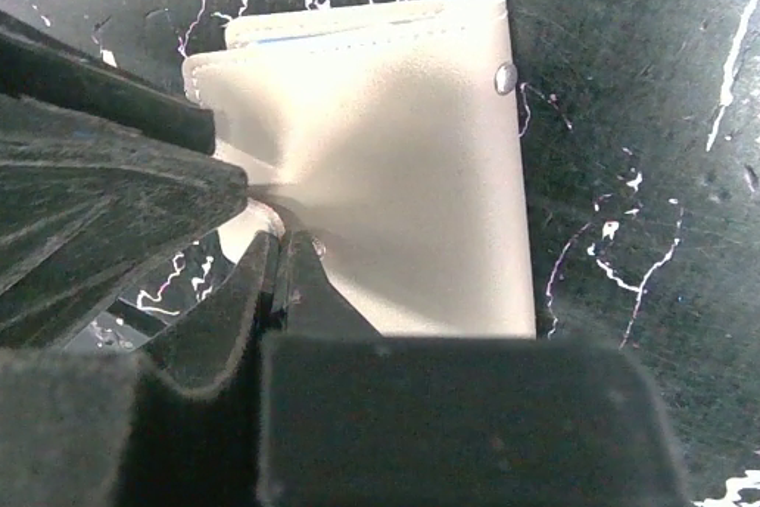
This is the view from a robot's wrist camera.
Question: The card holder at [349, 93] is to the right of the end effector, true? Reply YES or NO.
Answer: YES

Question: What's the forward offset of the card holder from the fingertips along the tool axis? (Unit: centimetres) Digits only.
Answer: 2.1

